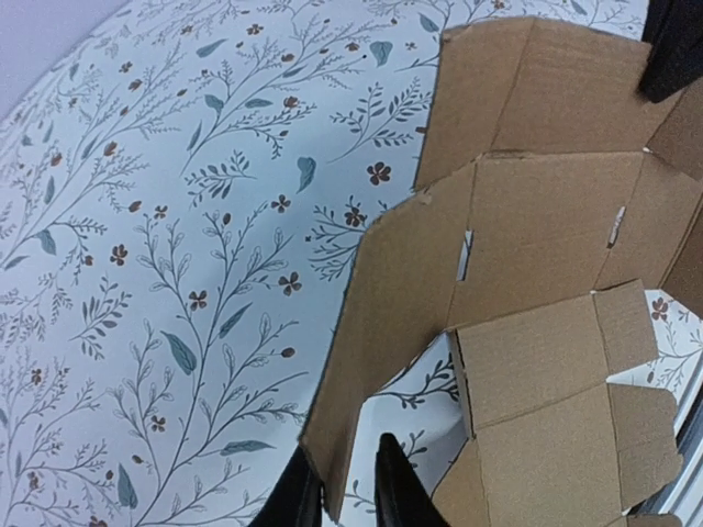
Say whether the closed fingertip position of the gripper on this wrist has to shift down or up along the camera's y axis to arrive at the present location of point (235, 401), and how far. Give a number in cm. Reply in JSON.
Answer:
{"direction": "down", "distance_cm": 3.4}

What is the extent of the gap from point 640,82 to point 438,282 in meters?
0.126

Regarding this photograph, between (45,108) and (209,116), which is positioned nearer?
(209,116)

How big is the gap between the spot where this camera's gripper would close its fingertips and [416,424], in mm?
120

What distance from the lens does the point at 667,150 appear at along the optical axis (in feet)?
0.453

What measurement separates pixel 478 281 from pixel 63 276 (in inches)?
11.81

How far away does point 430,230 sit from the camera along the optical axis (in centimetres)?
13.4

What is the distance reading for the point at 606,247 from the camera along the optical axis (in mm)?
185

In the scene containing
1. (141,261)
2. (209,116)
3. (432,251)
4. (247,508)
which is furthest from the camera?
(209,116)

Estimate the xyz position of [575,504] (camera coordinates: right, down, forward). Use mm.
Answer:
(138, 150, 165)

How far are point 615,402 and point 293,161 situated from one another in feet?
0.886

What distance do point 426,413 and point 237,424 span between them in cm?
11.2

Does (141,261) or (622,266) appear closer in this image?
(622,266)

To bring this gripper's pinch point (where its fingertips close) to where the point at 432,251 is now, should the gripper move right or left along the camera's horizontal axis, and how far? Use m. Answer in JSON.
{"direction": "right", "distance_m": 0.032}

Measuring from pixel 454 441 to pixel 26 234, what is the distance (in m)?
0.384

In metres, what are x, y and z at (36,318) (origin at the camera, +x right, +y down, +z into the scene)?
(-0.257, 0.050, 0.232)

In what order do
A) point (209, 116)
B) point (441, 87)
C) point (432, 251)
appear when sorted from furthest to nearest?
point (209, 116) > point (432, 251) > point (441, 87)

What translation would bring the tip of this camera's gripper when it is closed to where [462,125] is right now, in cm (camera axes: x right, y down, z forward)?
(3.6, -9.5, 1.8)

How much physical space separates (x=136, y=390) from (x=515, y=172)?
253 mm

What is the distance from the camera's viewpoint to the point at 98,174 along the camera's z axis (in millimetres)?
266

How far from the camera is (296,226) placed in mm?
238

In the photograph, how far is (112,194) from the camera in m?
0.258

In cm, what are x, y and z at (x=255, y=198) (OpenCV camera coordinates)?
(-6.3, -4.0, 24.6)

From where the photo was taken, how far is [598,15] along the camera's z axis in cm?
29.4

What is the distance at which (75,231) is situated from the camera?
0.825 feet

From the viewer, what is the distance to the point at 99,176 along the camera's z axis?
26.5cm

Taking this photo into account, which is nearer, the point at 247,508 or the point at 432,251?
the point at 432,251
